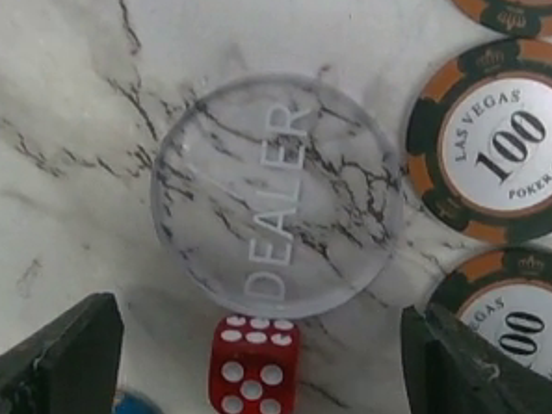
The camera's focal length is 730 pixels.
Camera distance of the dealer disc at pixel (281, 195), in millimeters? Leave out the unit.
149
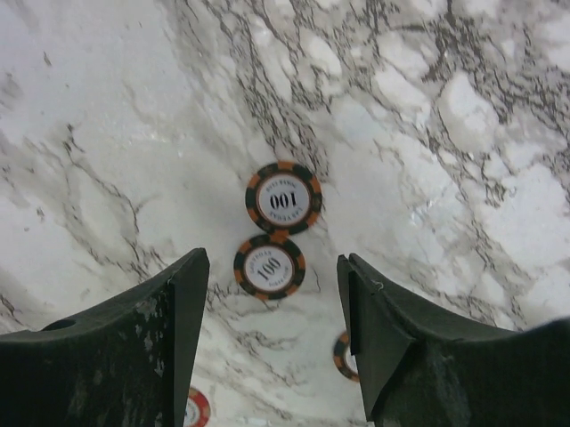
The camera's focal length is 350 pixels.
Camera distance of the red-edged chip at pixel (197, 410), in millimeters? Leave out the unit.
227
